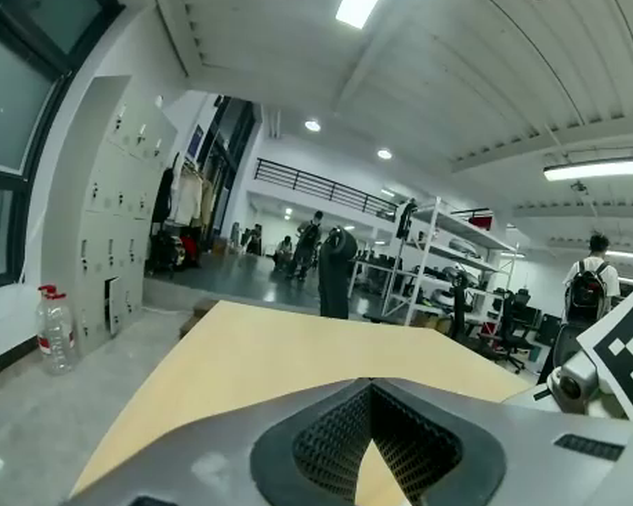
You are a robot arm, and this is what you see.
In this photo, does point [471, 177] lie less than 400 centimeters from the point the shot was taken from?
yes

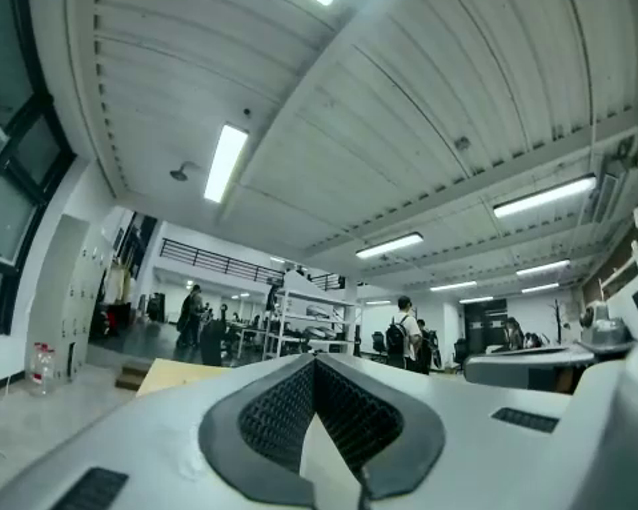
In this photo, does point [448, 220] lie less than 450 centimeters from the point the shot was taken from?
yes

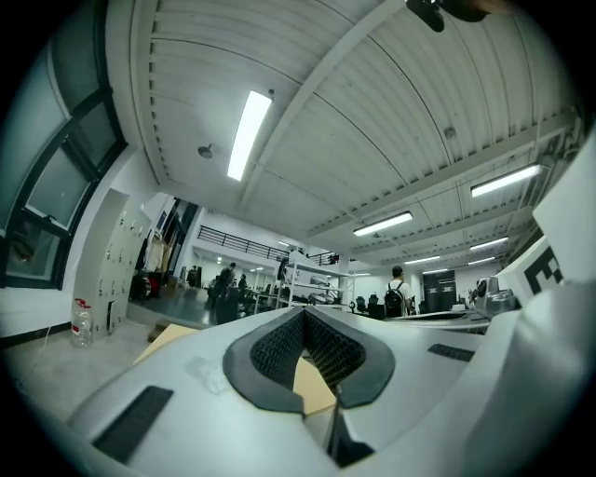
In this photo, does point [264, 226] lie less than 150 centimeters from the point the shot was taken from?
no

